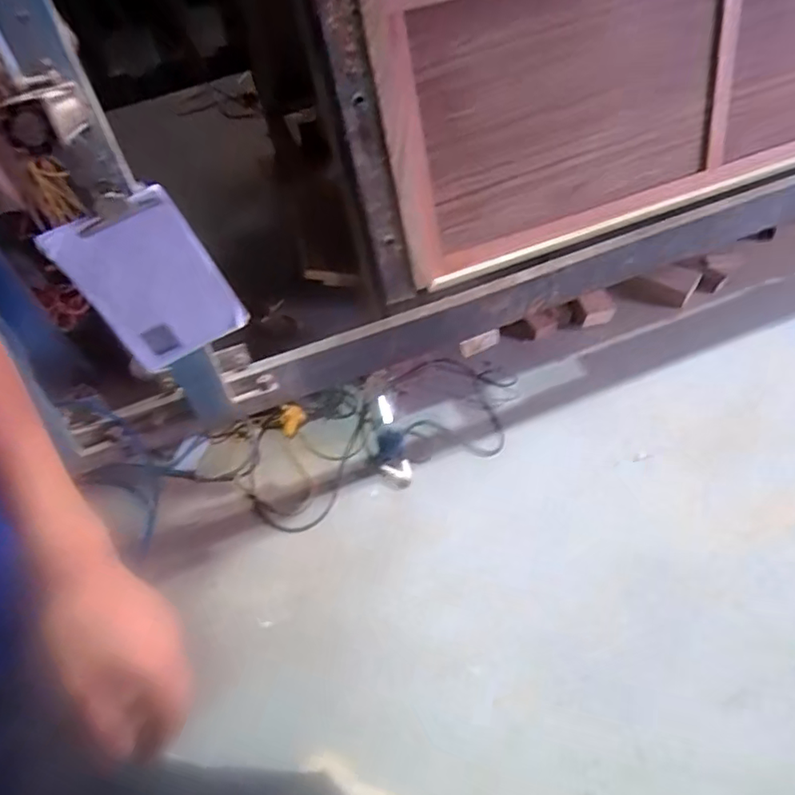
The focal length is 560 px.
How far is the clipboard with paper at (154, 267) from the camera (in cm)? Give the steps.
Endpoints: (80, 219), (176, 362)
Real span: about 31.4 cm
Span in pixels = sqrt((176 - 80)^2 + (362 - 219)^2) = 172 px
Distance from the camera = focal length * real span / span in pixels = 560 * 31.4 / 172 = 102.2 cm
